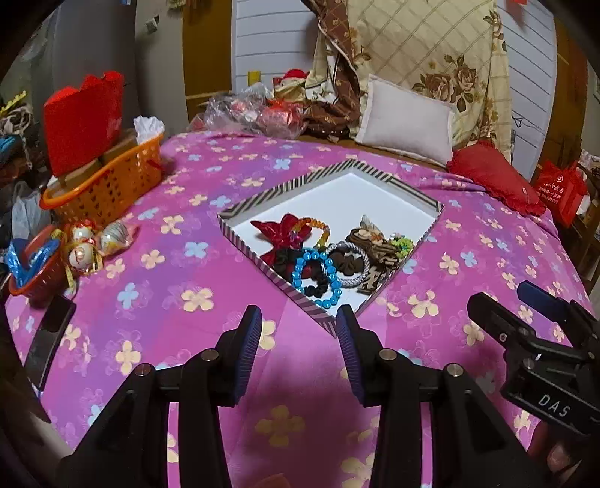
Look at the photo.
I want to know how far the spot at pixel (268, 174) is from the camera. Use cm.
48.5 cm.
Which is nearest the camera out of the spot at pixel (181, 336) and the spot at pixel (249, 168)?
The spot at pixel (181, 336).
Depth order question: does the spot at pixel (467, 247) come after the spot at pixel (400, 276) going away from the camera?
Yes.
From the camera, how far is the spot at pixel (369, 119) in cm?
77.8 cm.
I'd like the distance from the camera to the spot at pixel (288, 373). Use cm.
19.8 cm.
